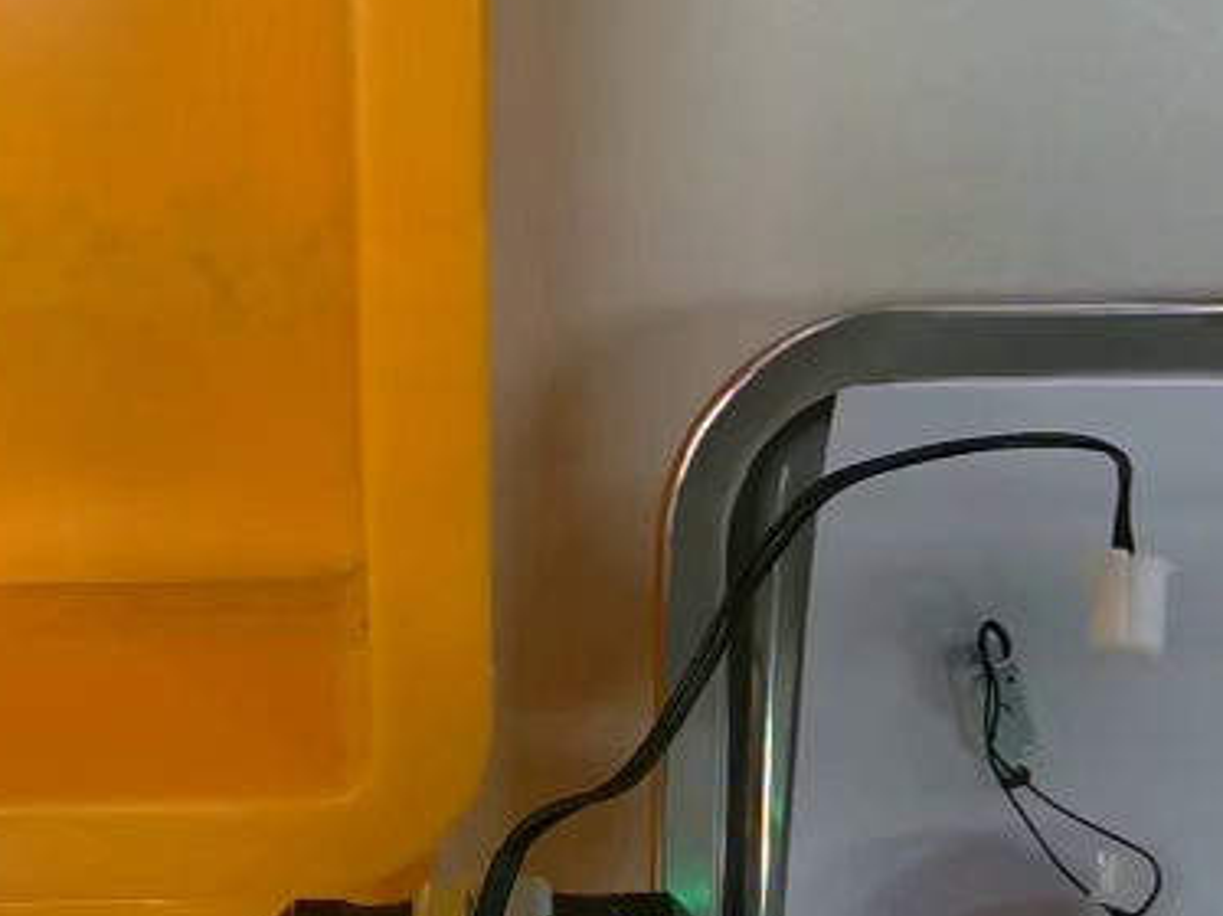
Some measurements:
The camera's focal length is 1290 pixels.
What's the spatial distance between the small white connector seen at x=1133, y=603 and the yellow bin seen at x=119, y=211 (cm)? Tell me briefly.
It's about 20.3 cm.
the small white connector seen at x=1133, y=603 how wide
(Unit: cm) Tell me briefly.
It's about 1.5 cm across.
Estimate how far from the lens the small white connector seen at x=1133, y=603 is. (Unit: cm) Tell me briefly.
The small white connector seen at x=1133, y=603 sits about 24.6 cm away.
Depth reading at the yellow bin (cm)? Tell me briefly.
The depth is 22.2 cm.
